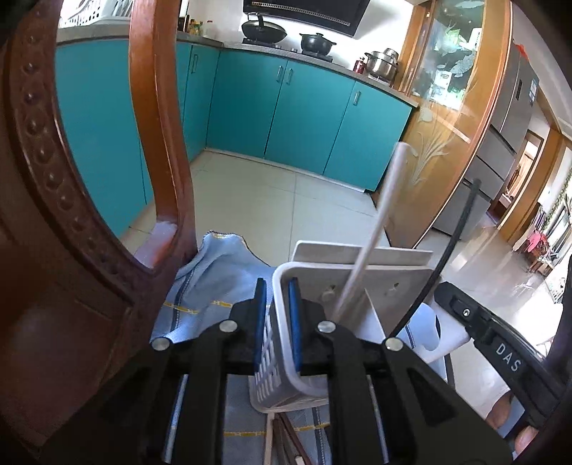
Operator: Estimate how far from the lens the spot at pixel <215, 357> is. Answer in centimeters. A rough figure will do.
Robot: Approximately 6 centimeters
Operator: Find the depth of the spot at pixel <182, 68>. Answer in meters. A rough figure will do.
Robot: Approximately 0.72 meters
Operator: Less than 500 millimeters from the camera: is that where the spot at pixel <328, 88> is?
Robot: Nope
